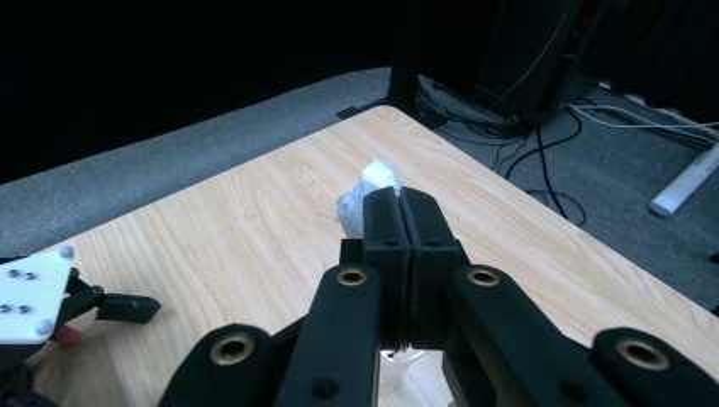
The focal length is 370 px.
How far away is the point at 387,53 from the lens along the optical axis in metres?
1.700

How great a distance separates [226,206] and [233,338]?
36.4 centimetres

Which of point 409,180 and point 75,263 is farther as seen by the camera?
point 409,180

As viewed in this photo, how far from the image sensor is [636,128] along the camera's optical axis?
1684 millimetres

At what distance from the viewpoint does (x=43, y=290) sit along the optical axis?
195mm

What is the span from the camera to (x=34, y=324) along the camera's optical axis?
181 mm

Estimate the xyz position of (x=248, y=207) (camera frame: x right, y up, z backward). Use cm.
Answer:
(-12.0, -0.5, -40.1)

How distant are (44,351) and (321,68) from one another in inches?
55.22

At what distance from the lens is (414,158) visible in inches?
18.61

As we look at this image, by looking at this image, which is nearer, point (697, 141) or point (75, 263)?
point (75, 263)

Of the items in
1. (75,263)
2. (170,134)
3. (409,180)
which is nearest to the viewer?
(75,263)

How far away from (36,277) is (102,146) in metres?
1.172

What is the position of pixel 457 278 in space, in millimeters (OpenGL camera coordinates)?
(19, -15, -73)

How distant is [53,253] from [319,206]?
0.238 metres

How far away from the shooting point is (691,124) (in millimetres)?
1641

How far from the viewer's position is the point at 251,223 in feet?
1.267

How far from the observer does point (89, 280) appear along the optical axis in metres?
0.330
